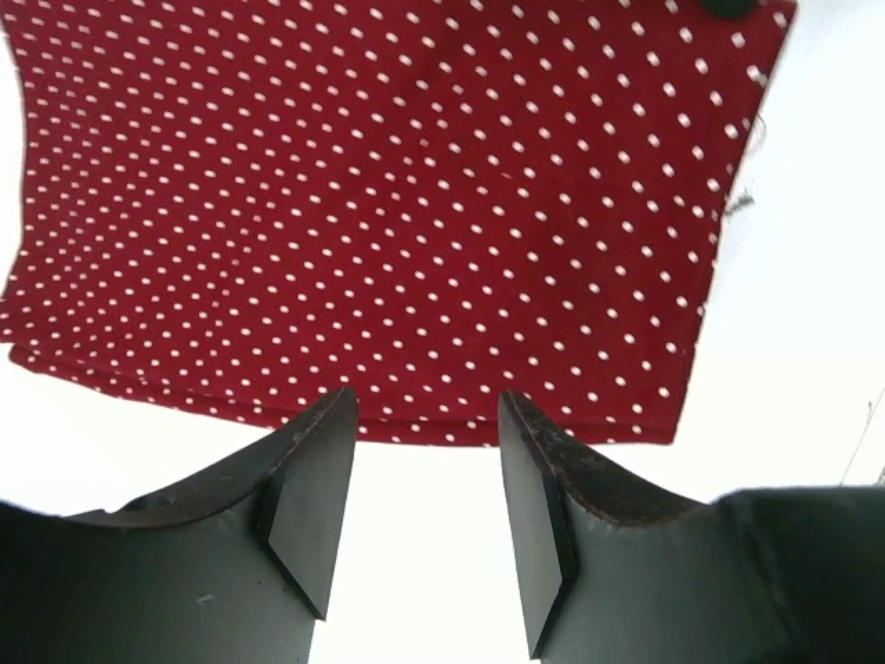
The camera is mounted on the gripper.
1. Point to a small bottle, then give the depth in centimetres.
I can't find the small bottle in this picture.
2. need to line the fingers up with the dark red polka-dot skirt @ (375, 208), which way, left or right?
Should be left.
